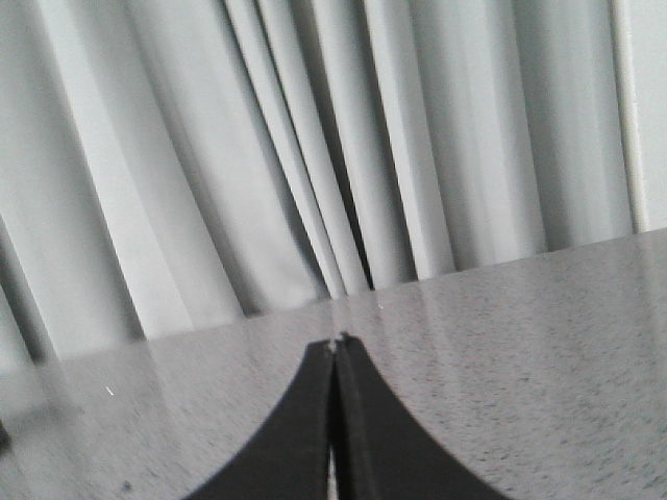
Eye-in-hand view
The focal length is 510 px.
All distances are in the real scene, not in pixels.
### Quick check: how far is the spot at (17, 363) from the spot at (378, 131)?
The actual distance between the spot at (17, 363) and the spot at (378, 131) is close to 55.6 centimeters.

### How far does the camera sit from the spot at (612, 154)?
The spot at (612, 154) sits 61.6 centimeters from the camera.

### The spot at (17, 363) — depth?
The spot at (17, 363) is at a depth of 67.2 centimeters.

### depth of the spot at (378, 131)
The distance from the camera to the spot at (378, 131) is 63.3 centimeters.

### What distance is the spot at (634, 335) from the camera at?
The spot at (634, 335) lies at roughly 38.2 centimeters from the camera.

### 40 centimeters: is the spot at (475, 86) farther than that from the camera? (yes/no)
yes

